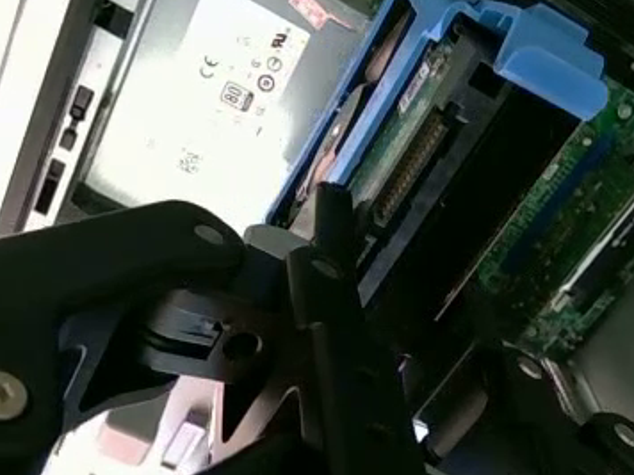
(1) Taking depth into account, what's the distance between the spot at pixel (195, 148) and the spot at pixel (32, 440)? No need to be exact.
Solution: The actual distance between the spot at pixel (195, 148) and the spot at pixel (32, 440) is close to 9 inches.
(2) Taking depth into account, what's the distance between the spot at pixel (542, 226) and the spot at pixel (471, 121)? No need to be exact.
Solution: The actual distance between the spot at pixel (542, 226) and the spot at pixel (471, 121) is close to 13 inches.
(3) Taking depth into account, what's the distance between the spot at pixel (59, 146) and the spot at pixel (447, 349)? No need to be exact.
Solution: The actual distance between the spot at pixel (59, 146) and the spot at pixel (447, 349) is close to 8 inches.
(4) How much distance separates the camera from the spot at pixel (268, 408)? No need to be exact.
Solution: The scene depth at the spot at pixel (268, 408) is 4 inches.
(5) How far off is the spot at pixel (195, 148) from whoever took this picture? No need to be exact.
Solution: The spot at pixel (195, 148) lies at roughly 12 inches from the camera.
(6) Is it the spot at pixel (542, 226) or the spot at pixel (447, 349) that's farther from the camera?
Solution: Comparing how far the spot at pixel (542, 226) and the spot at pixel (447, 349) are from the camera, the farther is the spot at pixel (542, 226).
(7) Need depth of the spot at pixel (59, 146) from the camera. No need to be exact.
Solution: The distance between the lens and the spot at pixel (59, 146) is 11 inches.
